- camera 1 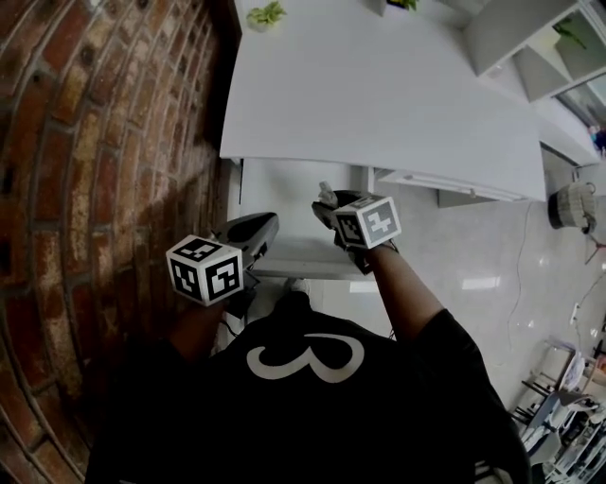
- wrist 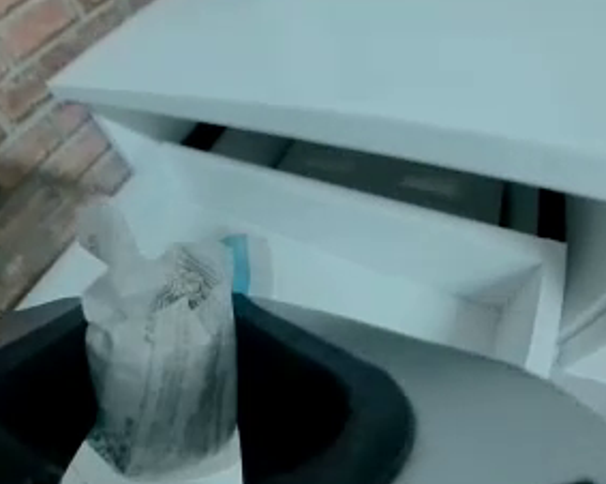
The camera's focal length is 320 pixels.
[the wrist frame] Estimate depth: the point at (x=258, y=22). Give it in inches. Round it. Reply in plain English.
Seen from the camera, the point at (x=258, y=22) lies at a depth of 7 inches.
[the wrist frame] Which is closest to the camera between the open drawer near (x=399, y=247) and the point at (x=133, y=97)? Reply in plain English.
Looking at the open drawer near (x=399, y=247) and the point at (x=133, y=97), what sits nearer the lens is the point at (x=133, y=97).
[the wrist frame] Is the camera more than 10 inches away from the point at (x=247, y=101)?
no
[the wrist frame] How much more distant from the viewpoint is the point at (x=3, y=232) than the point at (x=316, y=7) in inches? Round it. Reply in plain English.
From the camera, the point at (x=3, y=232) is more distant than the point at (x=316, y=7) by 5 inches.
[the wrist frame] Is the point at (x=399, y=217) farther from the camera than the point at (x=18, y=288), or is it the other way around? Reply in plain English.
Between the point at (x=399, y=217) and the point at (x=18, y=288), the object deeper in the scene is the point at (x=18, y=288).
